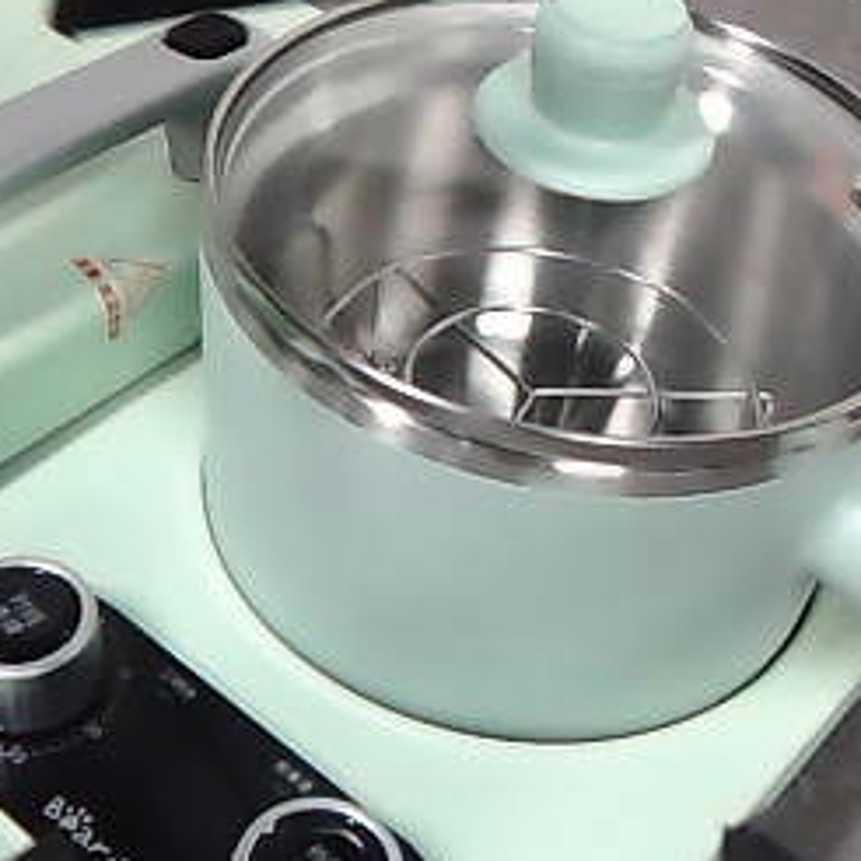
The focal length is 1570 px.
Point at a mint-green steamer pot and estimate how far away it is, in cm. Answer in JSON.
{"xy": [463, 239], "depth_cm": 38.6}
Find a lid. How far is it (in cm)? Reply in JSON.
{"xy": [519, 159], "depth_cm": 31.2}
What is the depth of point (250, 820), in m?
0.323
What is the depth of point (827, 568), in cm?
32.1
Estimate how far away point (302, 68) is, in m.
0.353
